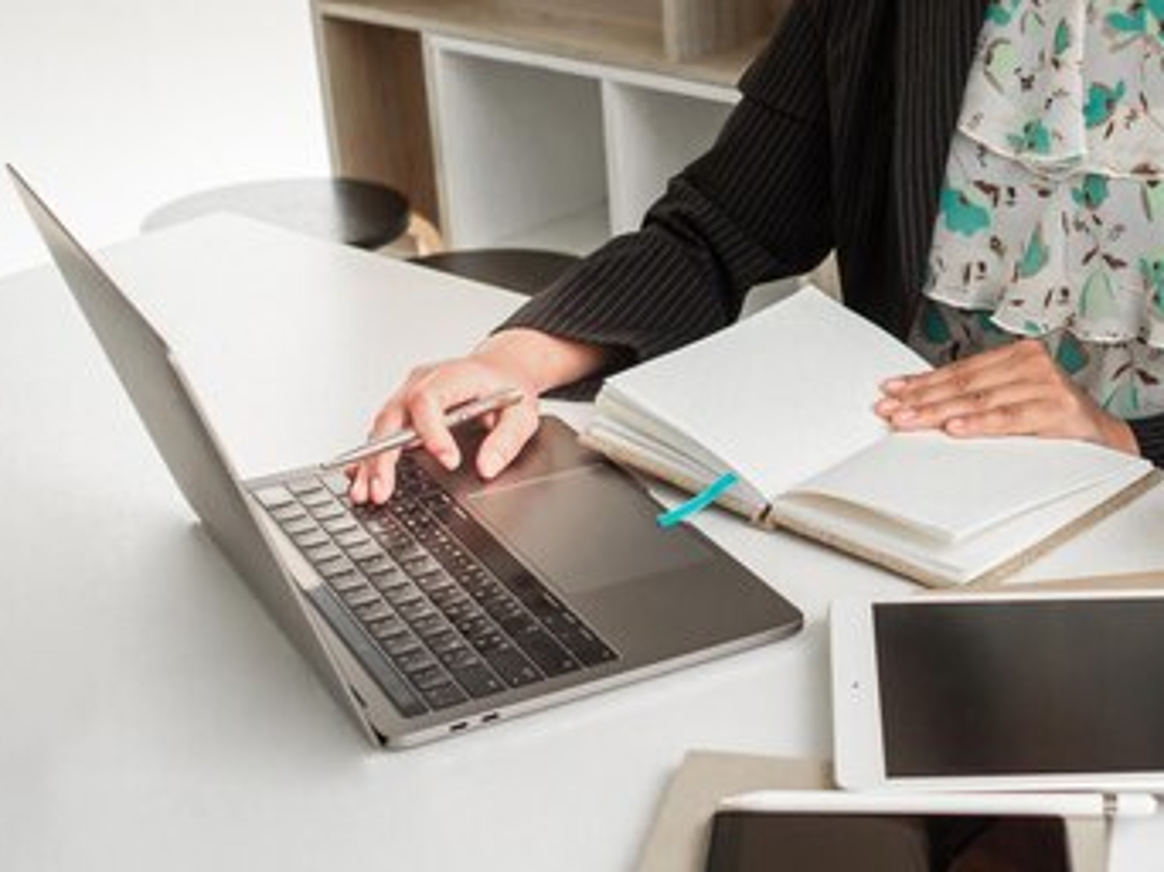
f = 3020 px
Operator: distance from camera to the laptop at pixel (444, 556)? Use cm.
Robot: 139.7cm
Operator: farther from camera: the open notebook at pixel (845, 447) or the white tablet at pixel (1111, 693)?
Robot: The open notebook
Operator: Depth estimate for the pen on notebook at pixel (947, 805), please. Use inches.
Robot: 47.4in
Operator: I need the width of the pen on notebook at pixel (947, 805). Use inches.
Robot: 0.3in
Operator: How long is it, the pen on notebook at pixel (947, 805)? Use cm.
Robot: 17.4cm
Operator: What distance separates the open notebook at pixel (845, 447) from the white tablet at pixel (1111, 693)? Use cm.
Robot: 26.4cm
